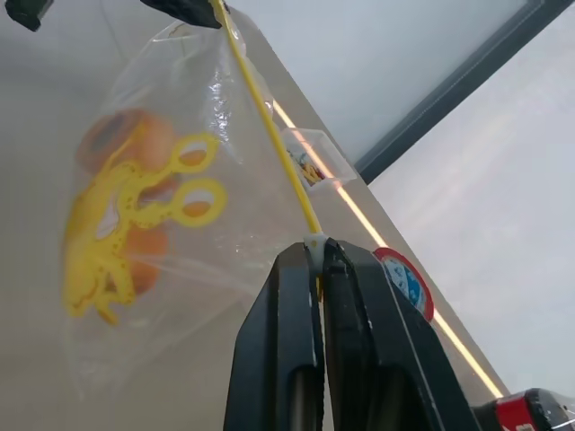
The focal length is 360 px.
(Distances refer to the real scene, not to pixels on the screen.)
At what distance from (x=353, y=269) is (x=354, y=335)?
0.62 inches

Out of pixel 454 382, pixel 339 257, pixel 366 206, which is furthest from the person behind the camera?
pixel 366 206

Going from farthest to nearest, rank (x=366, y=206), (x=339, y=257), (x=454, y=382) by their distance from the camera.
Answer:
(x=366, y=206)
(x=339, y=257)
(x=454, y=382)

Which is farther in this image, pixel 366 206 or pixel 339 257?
pixel 366 206

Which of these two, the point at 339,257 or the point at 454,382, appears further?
the point at 339,257

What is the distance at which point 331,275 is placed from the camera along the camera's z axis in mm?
78

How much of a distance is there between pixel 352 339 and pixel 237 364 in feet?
0.07

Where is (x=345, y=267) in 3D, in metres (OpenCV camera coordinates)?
(0.014, 0.011, 0.079)

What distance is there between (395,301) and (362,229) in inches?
19.11

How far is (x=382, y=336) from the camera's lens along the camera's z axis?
6.1cm

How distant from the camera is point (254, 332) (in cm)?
6.5

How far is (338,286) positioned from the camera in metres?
0.07

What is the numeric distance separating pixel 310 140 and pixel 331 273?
505 mm

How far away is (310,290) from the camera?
7.1 centimetres

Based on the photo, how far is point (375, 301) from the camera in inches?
2.64

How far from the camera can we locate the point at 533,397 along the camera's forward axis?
1.143 feet

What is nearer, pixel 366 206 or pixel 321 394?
pixel 321 394

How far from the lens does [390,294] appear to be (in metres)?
0.07

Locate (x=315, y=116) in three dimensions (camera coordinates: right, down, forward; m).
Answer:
(0.069, -0.203, 0.720)

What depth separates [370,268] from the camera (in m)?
0.08

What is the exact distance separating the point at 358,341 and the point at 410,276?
1.464 feet

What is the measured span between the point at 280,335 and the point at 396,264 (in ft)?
1.43

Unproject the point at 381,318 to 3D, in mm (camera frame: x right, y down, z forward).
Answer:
(18, 18, 64)
